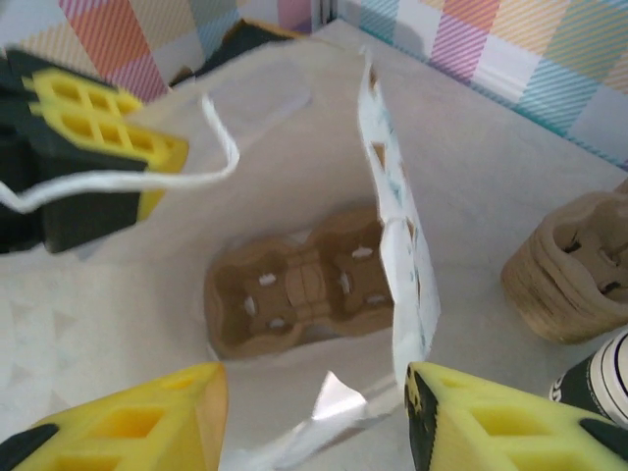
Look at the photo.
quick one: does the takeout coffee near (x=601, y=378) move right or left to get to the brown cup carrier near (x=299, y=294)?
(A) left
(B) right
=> (A) left
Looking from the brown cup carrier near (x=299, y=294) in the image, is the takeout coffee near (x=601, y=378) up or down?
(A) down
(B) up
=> (A) down
